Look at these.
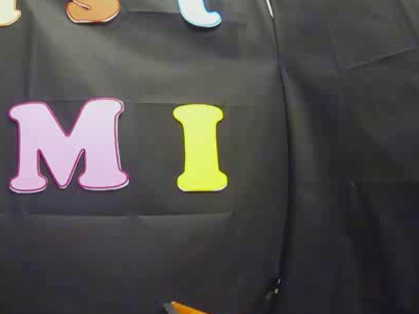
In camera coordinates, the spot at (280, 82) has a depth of 47.2 inches.
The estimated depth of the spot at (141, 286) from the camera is 35.1 inches.
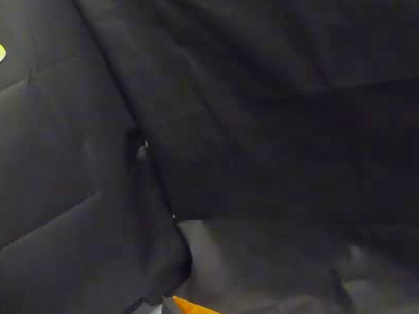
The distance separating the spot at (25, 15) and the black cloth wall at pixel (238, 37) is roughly 21.1 inches.
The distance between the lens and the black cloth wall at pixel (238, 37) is 25.3 inches.
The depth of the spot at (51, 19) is 29.6 inches.
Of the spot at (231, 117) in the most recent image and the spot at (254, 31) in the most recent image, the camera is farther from the spot at (231, 117) in the most recent image.
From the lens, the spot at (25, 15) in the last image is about 27.9 inches away.
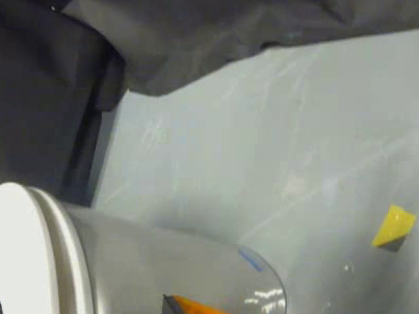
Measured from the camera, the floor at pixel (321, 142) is 16.5 inches away.
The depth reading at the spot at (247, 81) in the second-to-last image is 27.0 inches.
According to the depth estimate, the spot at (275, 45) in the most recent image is 20.7 inches from the camera.
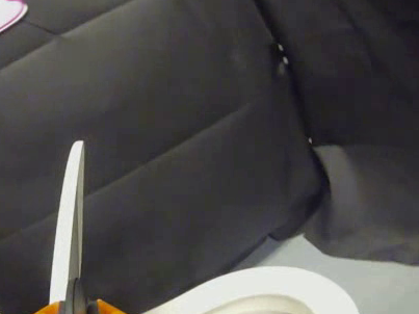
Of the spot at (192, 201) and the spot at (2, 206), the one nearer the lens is the spot at (2, 206).
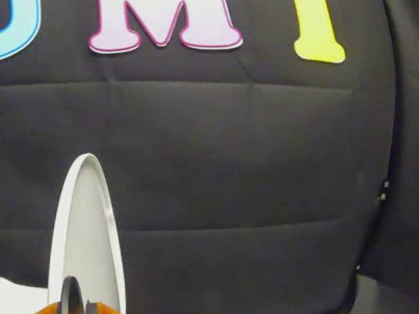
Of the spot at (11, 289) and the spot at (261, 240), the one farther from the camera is the spot at (261, 240).
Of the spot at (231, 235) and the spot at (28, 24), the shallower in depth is the spot at (28, 24).
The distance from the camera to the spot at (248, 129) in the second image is 29.3 inches.
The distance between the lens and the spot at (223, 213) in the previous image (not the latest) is 33.3 inches.
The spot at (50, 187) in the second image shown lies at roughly 28.9 inches from the camera.
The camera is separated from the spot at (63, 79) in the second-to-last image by 25.3 inches.
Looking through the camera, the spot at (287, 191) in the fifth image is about 32.5 inches away.
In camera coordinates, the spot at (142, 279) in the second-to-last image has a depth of 30.9 inches.
